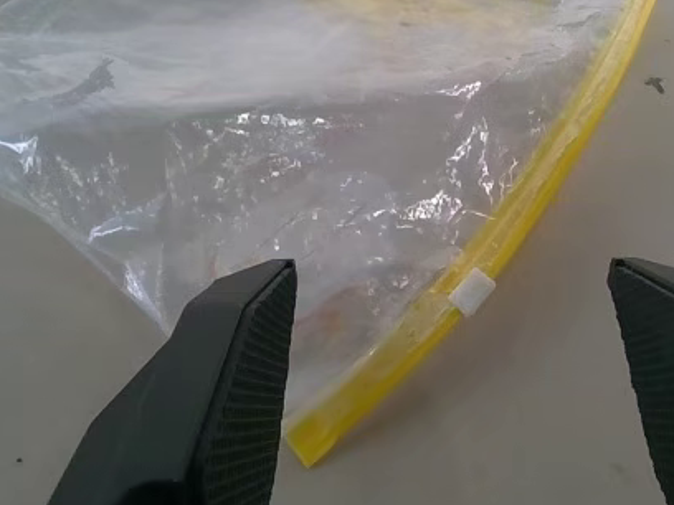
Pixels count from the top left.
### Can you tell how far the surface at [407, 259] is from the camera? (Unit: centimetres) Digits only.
14.9

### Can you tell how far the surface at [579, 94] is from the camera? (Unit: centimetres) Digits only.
17.5

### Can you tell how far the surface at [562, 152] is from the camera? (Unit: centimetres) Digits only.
16.2

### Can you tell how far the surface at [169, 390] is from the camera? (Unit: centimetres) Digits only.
6.8

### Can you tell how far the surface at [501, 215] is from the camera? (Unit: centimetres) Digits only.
15.4

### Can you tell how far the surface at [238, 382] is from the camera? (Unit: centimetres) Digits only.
7.1

